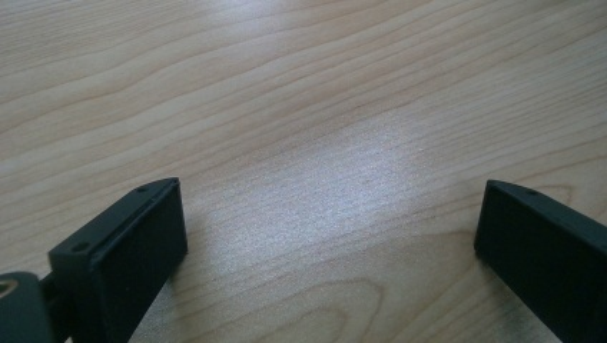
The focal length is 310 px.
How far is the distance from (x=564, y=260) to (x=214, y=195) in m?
0.097

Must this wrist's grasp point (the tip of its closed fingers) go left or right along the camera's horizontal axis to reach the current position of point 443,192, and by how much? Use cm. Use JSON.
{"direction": "right", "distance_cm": 4.1}

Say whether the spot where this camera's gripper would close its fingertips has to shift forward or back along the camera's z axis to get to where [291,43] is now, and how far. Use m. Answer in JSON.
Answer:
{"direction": "forward", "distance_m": 0.028}

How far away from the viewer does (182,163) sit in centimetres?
11.4

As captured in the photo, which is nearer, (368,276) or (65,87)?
(368,276)

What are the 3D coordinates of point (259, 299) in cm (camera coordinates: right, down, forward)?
(-1.3, 3.9, 9.5)

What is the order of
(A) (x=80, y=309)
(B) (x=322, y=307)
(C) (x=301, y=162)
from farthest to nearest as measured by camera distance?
(C) (x=301, y=162)
(B) (x=322, y=307)
(A) (x=80, y=309)

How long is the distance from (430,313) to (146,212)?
0.085 meters

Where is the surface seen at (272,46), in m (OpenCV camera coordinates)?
(-0.014, -0.057, 0.141)

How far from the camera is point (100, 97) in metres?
0.127

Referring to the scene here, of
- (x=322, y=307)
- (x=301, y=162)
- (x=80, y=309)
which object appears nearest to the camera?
(x=80, y=309)

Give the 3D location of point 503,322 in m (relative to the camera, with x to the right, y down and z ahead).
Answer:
(0.060, 0.046, 0.093)

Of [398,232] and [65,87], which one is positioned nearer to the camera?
[398,232]

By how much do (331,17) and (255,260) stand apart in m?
0.118

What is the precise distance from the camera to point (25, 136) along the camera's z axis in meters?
0.119

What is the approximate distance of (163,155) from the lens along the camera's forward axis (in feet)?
0.380

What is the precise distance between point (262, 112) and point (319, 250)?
0.193 ft

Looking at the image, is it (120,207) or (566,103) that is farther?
(566,103)

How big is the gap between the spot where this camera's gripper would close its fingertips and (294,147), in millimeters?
21

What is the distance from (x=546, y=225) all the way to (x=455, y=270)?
3.9cm

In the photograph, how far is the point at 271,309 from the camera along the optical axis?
3.71 inches

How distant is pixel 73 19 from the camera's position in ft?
0.486

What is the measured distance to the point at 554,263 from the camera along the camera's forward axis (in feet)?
0.217

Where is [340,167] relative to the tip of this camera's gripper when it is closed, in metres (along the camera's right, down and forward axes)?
(0.004, -0.009, 0.001)

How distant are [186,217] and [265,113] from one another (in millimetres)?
50

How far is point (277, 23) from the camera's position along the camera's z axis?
0.147 m

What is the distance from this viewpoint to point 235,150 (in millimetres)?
117
